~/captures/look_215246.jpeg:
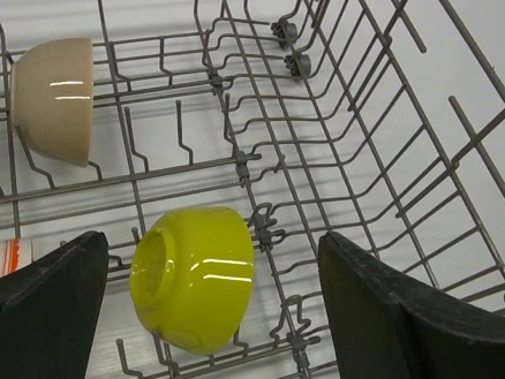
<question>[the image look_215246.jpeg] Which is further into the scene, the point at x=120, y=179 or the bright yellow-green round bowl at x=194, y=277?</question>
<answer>The point at x=120, y=179.</answer>
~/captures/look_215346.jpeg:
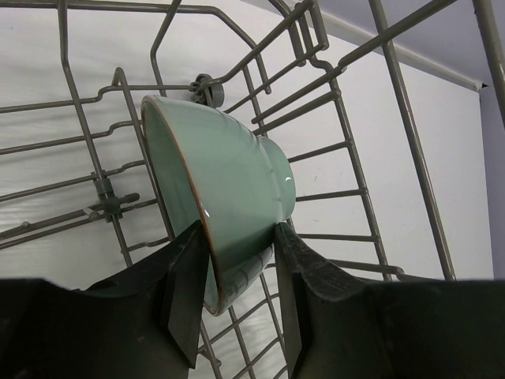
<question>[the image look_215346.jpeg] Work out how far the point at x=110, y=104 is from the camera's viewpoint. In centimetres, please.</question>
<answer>23.7cm.</answer>
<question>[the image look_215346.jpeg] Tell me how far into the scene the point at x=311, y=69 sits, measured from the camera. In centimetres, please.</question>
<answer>37.7cm.</answer>
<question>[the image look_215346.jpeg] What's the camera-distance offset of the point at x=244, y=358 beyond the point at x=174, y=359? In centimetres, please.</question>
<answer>17.7cm.</answer>
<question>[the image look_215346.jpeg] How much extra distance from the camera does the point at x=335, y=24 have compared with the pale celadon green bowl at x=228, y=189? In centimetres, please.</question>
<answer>27.8cm.</answer>
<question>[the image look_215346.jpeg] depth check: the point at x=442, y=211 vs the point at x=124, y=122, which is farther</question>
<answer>The point at x=442, y=211.</answer>
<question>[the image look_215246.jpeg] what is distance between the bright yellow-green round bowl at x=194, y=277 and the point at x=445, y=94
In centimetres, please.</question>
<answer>44.6cm.</answer>
